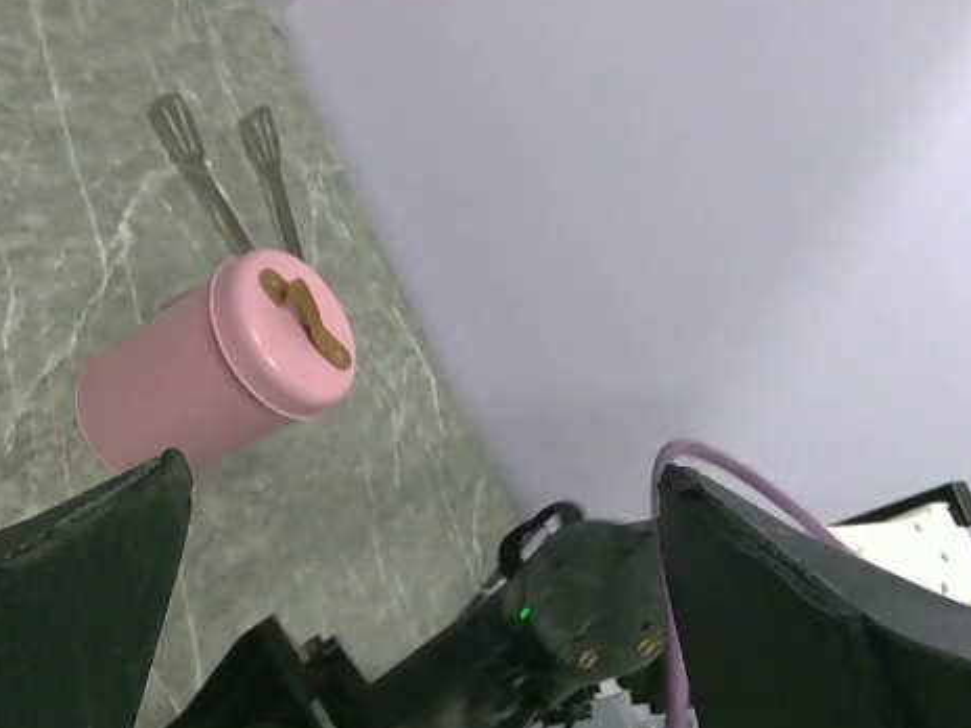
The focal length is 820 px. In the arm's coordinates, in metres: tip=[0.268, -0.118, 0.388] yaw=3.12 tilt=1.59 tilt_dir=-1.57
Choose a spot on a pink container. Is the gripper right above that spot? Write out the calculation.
Pink container: at (235, 362)
Going straight down, the gripper lands: left of the picture
Gap right in the picture ≈ 0.096 m
Gap up in the picture ≈ 0.228 m
Picture right, in the arm's axes = (cos(yaw), sin(yaw)) = (cos(3.12), sin(3.12)) = (-1.000, 0.022)
Picture up, in the arm's axes = (-sin(yaw), cos(yaw)) = (-0.022, -1.000)
Move = gap right · picture right + gap up · picture up = 0.096 · (-1.000, 0.022) + 0.228 · (-0.022, -1.000) = (-0.101, -0.226) m
Goal = tip + move = (0.268, -0.118) + (-0.101, -0.226) = (0.167, -0.344) m
Length of the move = √((-0.101)² + (-0.226)²) = 0.248 m
Lined up (within 0.02 m)? 0.248 ≥ 0.02, so no
